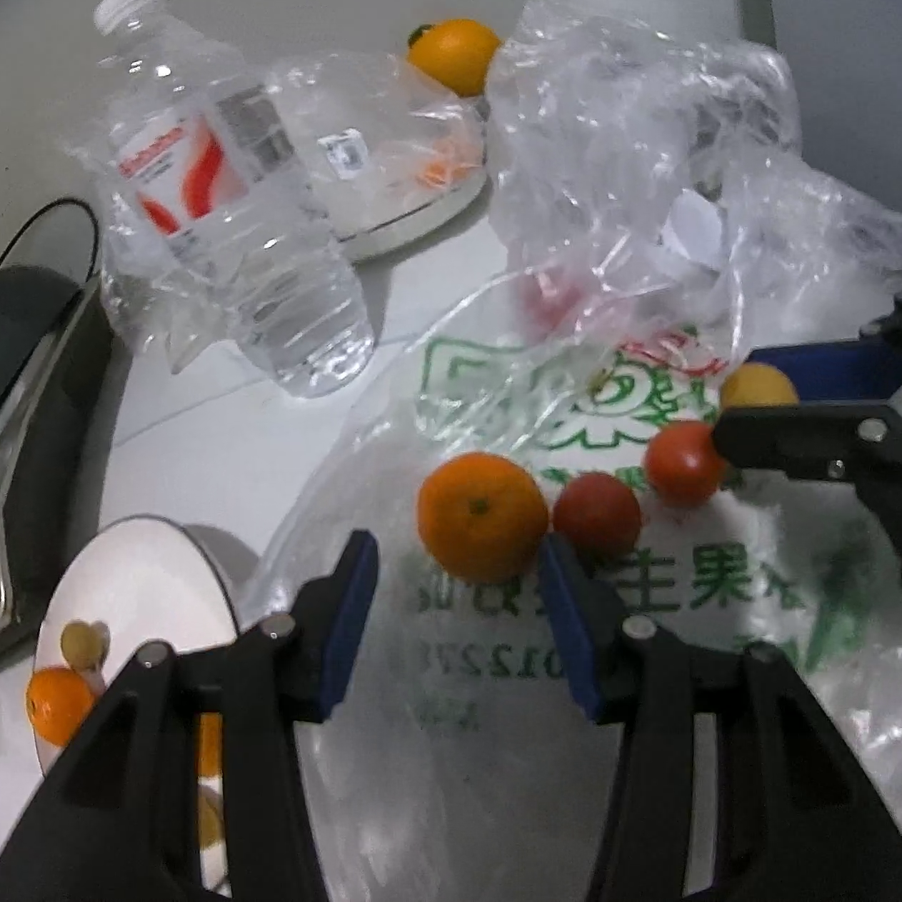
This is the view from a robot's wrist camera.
Does the orange fruit near (483, 513) come in narrower than 2 centimetres? (yes/no)
No.
Against the orange fruit near (483, 513), is the white plate near (141, 578) positioned right or left in this shot?
Left.
